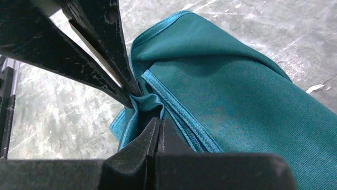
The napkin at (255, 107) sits 136 mm from the camera.
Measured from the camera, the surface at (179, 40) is 179 mm away.
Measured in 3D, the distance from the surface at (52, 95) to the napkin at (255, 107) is 262 mm.
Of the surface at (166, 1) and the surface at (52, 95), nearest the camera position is the surface at (166, 1).
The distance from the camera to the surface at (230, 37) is 159 mm.
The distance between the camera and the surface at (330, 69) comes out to 132 mm.
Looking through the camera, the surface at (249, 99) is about 139 mm away.
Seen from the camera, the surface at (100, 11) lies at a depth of 91 mm.
